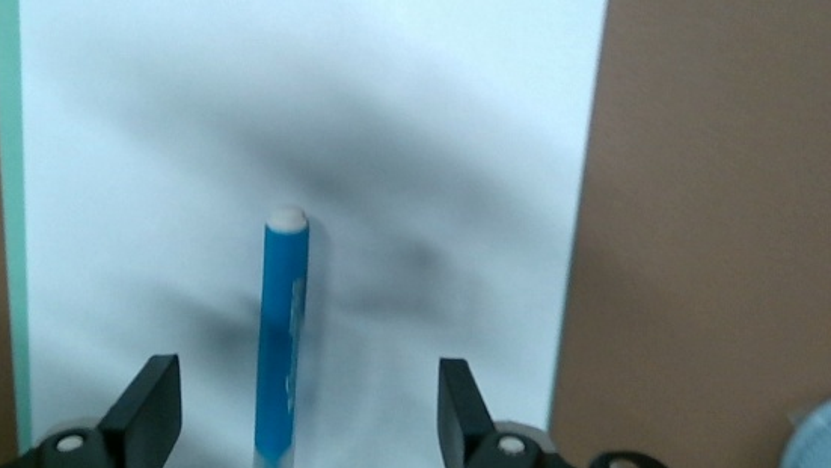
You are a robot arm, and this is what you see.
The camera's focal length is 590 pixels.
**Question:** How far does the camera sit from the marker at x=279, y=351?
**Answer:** Approx. 22.0 centimetres.

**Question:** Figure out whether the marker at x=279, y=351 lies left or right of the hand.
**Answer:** Left.

